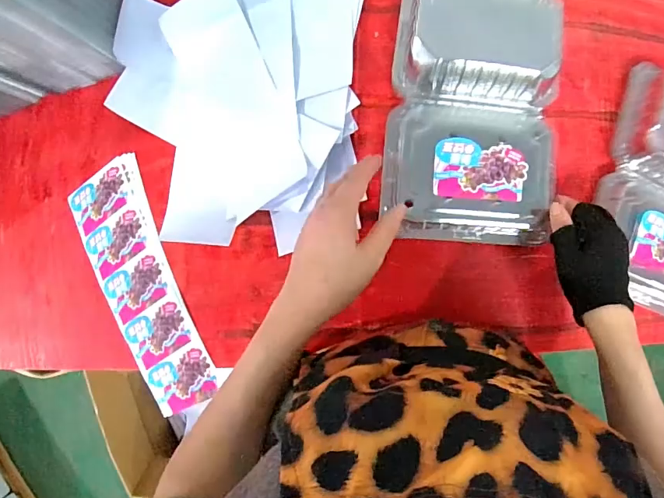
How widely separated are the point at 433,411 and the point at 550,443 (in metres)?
0.067

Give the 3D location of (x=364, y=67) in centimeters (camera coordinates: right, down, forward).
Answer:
(2.7, -22.0, 55.2)

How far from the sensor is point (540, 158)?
17.62 inches

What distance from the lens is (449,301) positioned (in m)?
0.541

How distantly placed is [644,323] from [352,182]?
1.370 ft

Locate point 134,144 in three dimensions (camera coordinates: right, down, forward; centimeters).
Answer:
(-27.0, -13.9, 58.7)

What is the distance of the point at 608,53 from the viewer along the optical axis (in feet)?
1.688

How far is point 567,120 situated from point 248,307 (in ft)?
1.464

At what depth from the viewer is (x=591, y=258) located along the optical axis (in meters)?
0.393

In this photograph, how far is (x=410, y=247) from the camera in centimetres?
55.1

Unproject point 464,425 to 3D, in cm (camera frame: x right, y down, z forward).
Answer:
(6.8, 9.4, 23.5)

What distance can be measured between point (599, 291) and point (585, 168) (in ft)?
0.673

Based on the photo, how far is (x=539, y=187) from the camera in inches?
17.59

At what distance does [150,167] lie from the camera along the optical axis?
58.2 cm

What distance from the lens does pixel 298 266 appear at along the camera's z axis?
0.404 metres

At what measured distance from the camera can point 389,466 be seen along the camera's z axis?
0.218m
